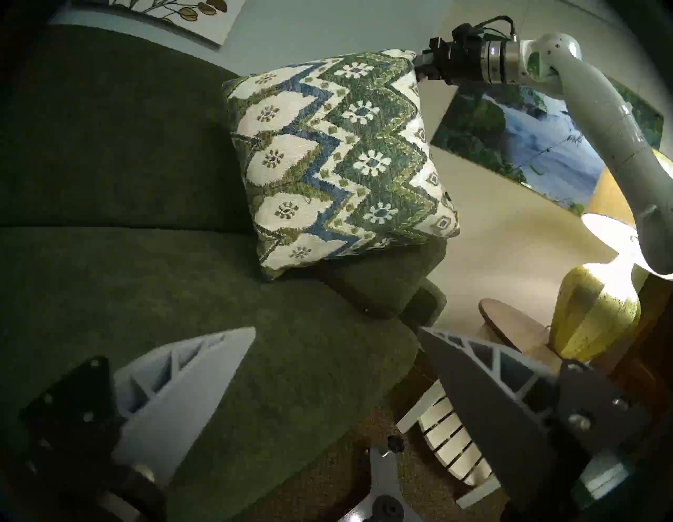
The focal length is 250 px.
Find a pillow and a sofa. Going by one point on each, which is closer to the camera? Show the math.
Pillow: at (339, 156), depth: about 43.4 cm
Sofa: at (109, 292), depth: about 33.3 cm
Compare the depths: 33.3 < 43.4
Closer to the camera: sofa
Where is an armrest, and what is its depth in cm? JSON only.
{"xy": [379, 288], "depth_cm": 55.9}
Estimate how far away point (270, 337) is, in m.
0.412
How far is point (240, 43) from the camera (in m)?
0.832
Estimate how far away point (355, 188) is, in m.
0.443
